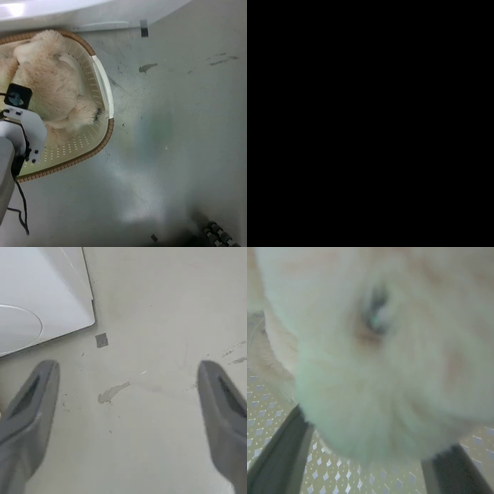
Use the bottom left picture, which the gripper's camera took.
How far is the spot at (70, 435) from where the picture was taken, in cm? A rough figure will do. About 45cm.
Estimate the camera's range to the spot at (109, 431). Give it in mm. Approximately 441mm.
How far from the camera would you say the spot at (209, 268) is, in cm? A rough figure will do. It's about 49cm away.
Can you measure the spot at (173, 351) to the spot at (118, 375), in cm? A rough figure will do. 8cm
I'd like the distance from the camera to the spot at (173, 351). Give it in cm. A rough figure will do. Around 46cm.
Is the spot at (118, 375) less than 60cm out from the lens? yes
